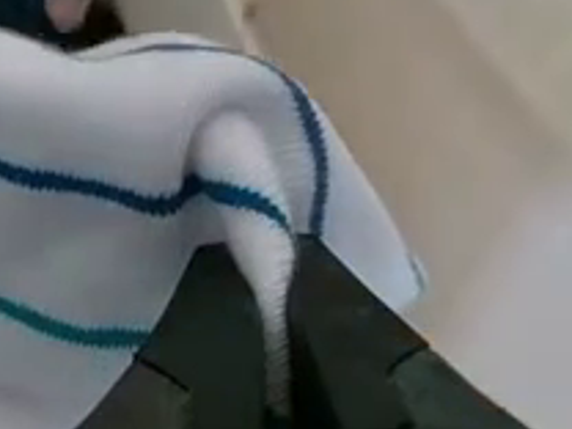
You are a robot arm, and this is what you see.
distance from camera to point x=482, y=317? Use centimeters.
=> 37.1 cm
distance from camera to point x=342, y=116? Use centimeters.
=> 47.7 cm
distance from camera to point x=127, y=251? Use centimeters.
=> 11.5 cm
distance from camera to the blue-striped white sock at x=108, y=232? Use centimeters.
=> 11.5 cm
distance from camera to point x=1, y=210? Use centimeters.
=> 11.5 cm
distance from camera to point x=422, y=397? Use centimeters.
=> 7.2 cm
